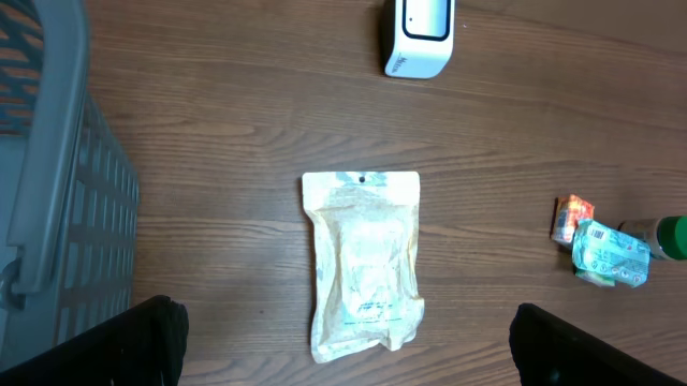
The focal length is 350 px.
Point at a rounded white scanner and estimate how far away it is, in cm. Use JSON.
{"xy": [415, 26], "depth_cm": 46.8}
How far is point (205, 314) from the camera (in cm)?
40.2
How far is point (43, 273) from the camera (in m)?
0.15
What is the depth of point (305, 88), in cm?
48.4
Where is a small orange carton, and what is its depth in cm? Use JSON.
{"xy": [573, 208], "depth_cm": 53.8}
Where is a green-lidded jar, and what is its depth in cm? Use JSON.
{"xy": [661, 232], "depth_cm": 52.2}
